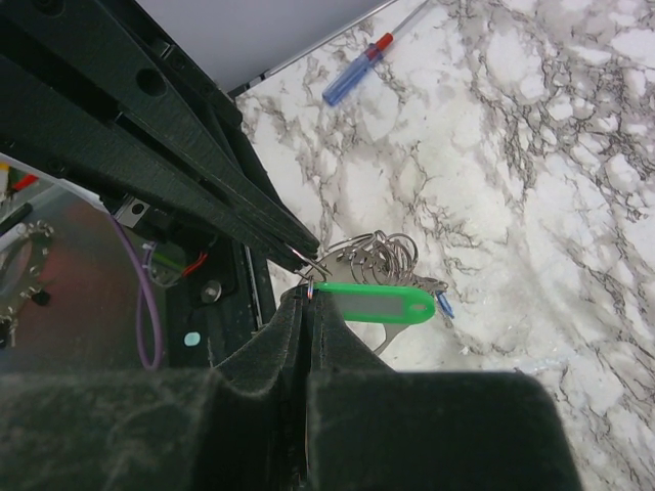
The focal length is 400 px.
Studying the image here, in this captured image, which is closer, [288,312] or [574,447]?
[288,312]

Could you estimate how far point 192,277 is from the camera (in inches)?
20.45

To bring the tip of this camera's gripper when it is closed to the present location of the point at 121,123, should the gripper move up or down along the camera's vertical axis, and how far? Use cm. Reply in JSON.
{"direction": "up", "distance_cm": 6.2}

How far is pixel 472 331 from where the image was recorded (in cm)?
36.1

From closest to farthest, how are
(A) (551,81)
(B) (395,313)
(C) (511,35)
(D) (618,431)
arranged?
(B) (395,313) < (D) (618,431) < (A) (551,81) < (C) (511,35)

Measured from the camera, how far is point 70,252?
662 mm

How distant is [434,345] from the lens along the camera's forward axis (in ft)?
1.217

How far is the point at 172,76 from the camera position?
157 millimetres

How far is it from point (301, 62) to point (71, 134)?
53.6 centimetres

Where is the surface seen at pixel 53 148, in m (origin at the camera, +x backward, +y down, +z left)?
(-0.126, -0.032, 0.088)

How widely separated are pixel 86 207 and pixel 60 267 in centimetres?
11.1

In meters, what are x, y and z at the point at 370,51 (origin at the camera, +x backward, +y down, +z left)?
(-0.524, -0.259, -0.053)

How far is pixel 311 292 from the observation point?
0.141 meters

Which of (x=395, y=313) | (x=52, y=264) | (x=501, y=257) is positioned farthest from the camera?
(x=52, y=264)

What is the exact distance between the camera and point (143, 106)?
0.131 m

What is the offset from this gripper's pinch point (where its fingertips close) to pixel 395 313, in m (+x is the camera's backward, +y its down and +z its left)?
(-0.015, 0.007, -0.032)

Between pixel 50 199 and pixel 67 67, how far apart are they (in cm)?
76.1

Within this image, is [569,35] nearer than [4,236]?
Yes

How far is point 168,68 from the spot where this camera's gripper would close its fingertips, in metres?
0.107

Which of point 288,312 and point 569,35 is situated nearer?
point 288,312

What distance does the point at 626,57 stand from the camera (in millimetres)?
397

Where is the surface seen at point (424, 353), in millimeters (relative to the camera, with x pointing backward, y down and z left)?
(-372, 97, -87)

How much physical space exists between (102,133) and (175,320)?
0.420m

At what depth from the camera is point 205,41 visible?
610mm

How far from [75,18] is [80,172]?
2.59 inches

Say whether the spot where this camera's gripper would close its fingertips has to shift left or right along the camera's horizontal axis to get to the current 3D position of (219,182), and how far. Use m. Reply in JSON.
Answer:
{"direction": "left", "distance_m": 0.033}

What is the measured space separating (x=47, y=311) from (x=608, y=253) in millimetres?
751
